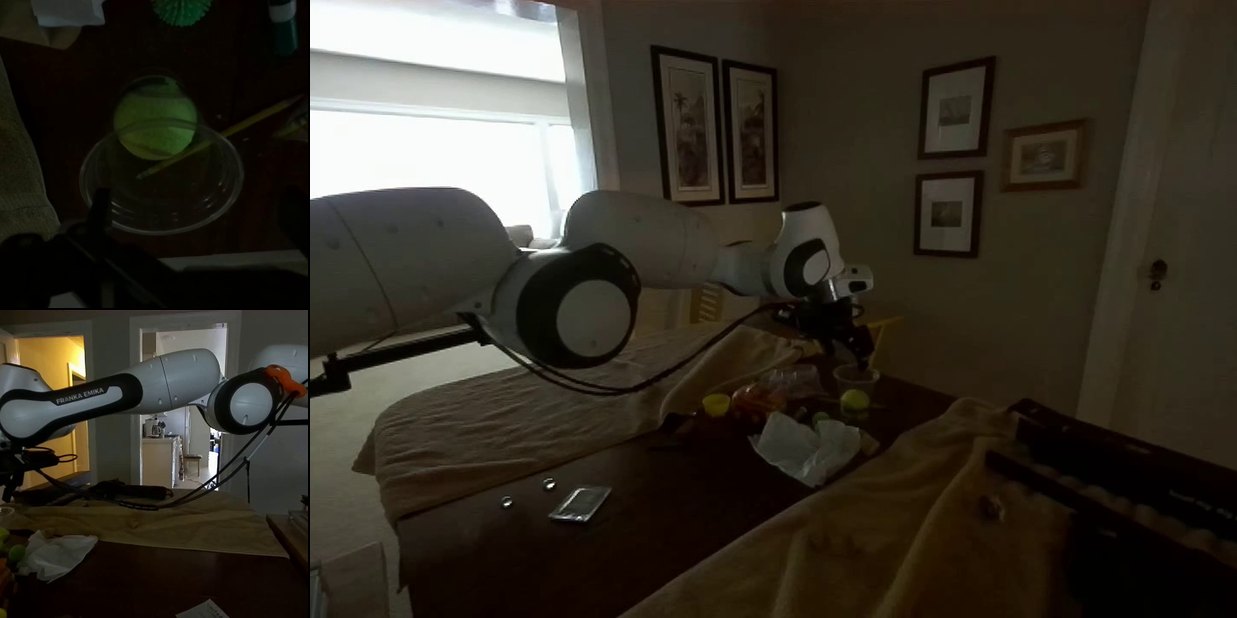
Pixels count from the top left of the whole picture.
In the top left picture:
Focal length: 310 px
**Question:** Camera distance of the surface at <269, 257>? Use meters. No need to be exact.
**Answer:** 0.44 meters or so.

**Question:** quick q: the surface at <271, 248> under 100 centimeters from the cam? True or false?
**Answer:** True

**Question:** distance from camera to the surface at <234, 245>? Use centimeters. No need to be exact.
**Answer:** Roughly 42 centimeters from the viewpoint.

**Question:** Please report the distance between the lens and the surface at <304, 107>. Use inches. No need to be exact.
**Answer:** Roughly 11 inches.

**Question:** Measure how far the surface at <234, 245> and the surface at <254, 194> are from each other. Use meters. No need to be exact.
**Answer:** About 0.10 meters apart.

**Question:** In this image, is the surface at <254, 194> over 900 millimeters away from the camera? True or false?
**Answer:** False

